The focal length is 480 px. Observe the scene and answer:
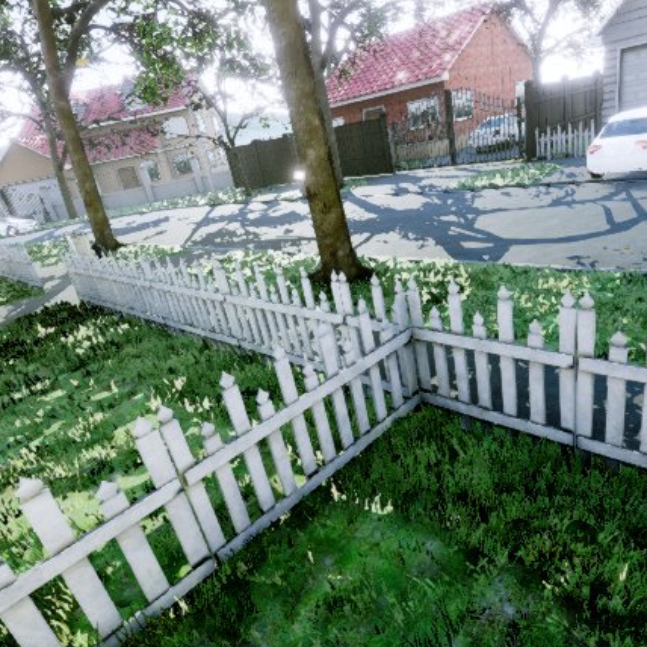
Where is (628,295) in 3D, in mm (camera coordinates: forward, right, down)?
(5608, 3690, -331)

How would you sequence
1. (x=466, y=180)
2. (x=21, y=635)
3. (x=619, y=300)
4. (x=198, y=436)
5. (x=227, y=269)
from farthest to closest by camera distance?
(x=466, y=180), (x=227, y=269), (x=619, y=300), (x=198, y=436), (x=21, y=635)

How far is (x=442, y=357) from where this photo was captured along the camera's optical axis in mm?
3626

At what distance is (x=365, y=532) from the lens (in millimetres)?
2854

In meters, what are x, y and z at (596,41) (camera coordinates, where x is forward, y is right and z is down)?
(16.21, 9.27, -9.49)

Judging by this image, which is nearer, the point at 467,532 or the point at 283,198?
the point at 467,532

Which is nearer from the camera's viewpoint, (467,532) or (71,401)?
(467,532)

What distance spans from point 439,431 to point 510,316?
44.7 inches

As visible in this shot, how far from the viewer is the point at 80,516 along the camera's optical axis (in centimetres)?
364

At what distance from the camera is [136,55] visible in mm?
17401

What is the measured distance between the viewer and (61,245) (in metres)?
21.7

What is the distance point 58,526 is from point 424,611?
5.78 feet

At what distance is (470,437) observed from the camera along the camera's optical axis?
3.45 metres

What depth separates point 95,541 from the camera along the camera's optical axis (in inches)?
91.0

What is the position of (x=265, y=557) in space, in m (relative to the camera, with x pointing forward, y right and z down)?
(2.86, -0.34, 1.40)

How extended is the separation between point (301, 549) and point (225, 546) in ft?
1.45

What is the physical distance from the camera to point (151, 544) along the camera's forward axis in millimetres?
3181

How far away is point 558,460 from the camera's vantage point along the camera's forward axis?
3051 mm

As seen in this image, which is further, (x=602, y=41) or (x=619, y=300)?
(x=602, y=41)

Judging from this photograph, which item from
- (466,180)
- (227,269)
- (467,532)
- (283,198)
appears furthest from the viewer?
(283,198)

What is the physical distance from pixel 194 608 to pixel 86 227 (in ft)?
97.6

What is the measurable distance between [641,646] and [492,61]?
103ft

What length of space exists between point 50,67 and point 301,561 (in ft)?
56.2
